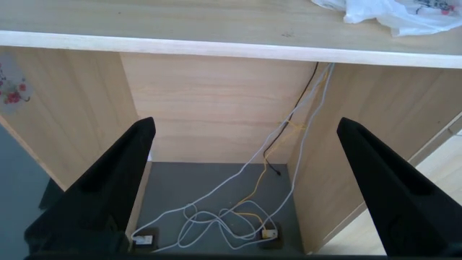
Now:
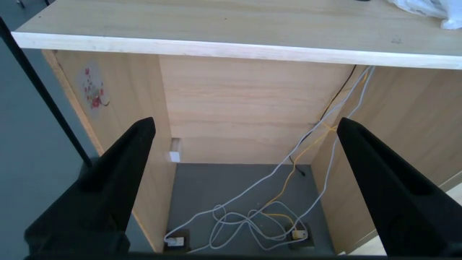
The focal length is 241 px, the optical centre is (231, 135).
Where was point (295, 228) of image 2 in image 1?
[264, 227]
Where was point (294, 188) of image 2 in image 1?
[268, 188]
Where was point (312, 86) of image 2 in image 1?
[277, 84]
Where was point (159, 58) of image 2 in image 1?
[121, 56]
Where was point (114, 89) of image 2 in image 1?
[44, 85]
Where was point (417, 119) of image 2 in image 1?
[366, 116]
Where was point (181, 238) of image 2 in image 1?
[150, 236]
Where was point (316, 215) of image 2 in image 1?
[286, 214]
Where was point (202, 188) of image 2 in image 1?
[175, 186]
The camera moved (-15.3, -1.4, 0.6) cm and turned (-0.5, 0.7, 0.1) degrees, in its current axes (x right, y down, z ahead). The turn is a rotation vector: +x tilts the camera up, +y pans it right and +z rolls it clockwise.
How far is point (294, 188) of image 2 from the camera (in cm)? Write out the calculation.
Match in image 1: (268, 188)
Lens distortion: small
Corrected for the turn = (268, 188) rotated by (0.5, -0.7, -0.1) degrees = (265, 186)
Parallax in x = 265 − 294 = -29 px
Pixels from centre = 265 − 231 = 34 px
Depth = (focal length × move right − pixels from centre × move ahead) ÷ parallax = (241 × (-15.3) − 34 × 0.6) ÷ (-29) = (-3687.3 − 20.4) ÷ (-29) = -3707.7 ÷ (-29) = 127.9 cm
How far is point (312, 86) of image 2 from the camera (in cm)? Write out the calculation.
Match in image 1: (277, 84)
Lens distortion: small
Corrected for the turn = (277, 84) rotated by (0.5, -0.7, -0.1) degrees = (274, 82)
Parallax in x = 274 − 312 = -38 px
Pixels from centre = 274 − 231 = 43 px
Depth = (focal length × move right − pixels from centre × move ahead) ÷ parallax = (241 × (-15.3) − 43 × 0.6) ÷ (-38) = (-3687.3 − 25.8) ÷ (-38) = -3713.1 ÷ (-38) = 97.7 cm
